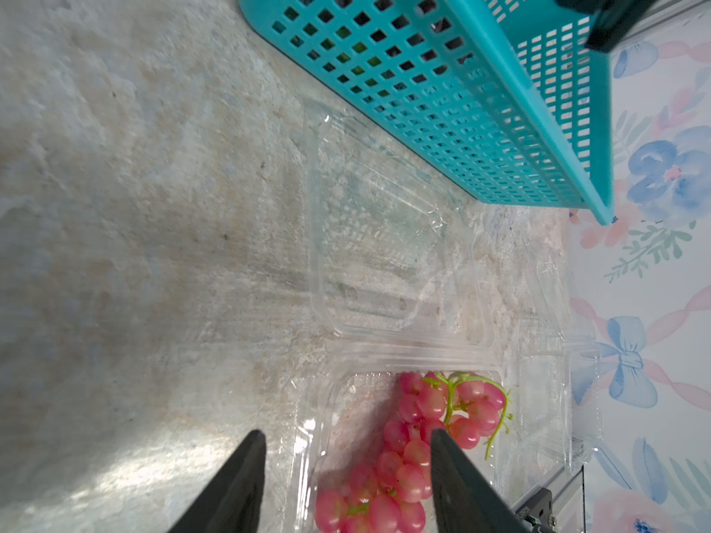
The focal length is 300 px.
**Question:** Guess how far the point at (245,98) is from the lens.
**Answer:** about 158 millimeters

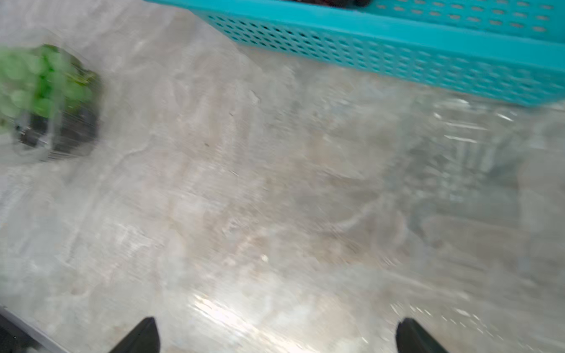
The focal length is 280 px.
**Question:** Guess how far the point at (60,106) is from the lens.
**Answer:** about 319 millimeters

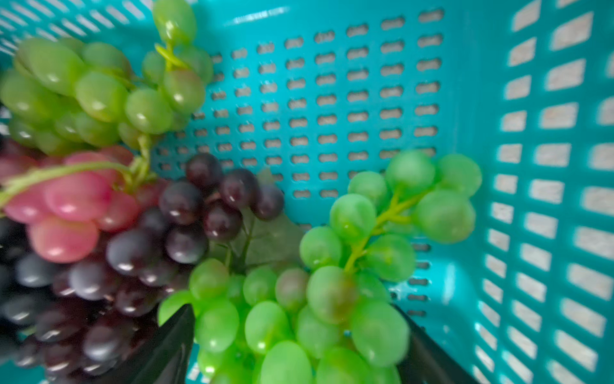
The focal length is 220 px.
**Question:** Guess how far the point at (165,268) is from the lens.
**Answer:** about 102 millimeters

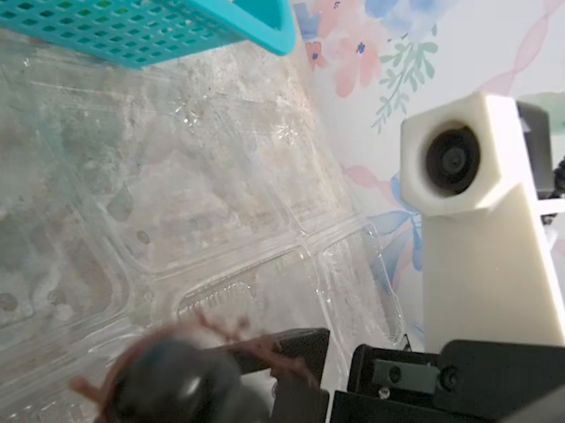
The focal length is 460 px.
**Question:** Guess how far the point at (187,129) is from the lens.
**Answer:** about 359 millimeters

